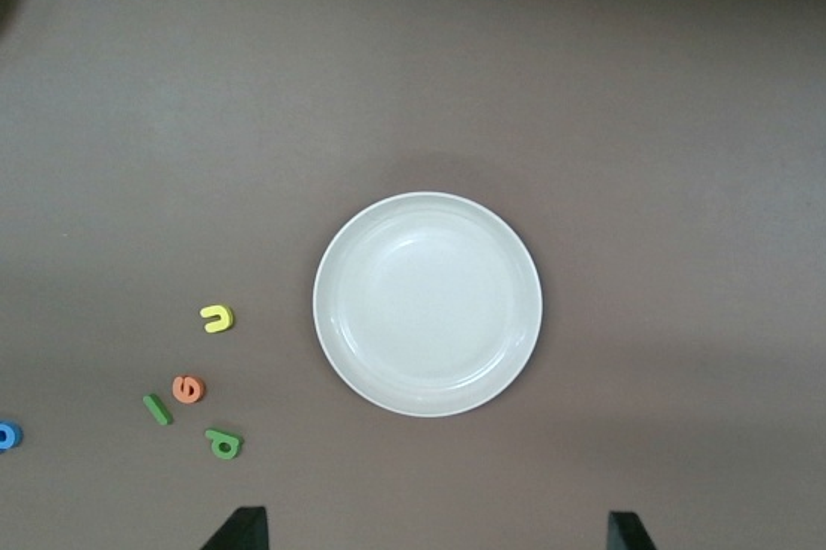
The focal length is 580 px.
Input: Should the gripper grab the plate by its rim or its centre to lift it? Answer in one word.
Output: Rim
Input: How deep is the beige plate seen at (428,306) relative to the fingertips, in the gripper's pointing direction? Report lengths in millimeters. No need to be exact.
Output: 364mm
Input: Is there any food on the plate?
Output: No, the plate is empty.
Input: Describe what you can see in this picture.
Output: A round, pale plate sits empty near the middle of a plain grey-brown surface. To its left are five small colourful pieces that look like toy letters: one yellow, one orange, two green and one blue that is cut off by the edge of the photo. Two dark gripper tips show at the bottom.
Input: How far do the fingertips need to slide left or right to match up with the beige plate seen at (428,306)? Report lengths in millimeters. No need to be exact.
Output: left 33mm
Input: Up-down offset from the TCP line to the beige plate seen at (428,306), per the wrist camera? Report lengths in millimeters. No need to be exact.
Output: up 25mm
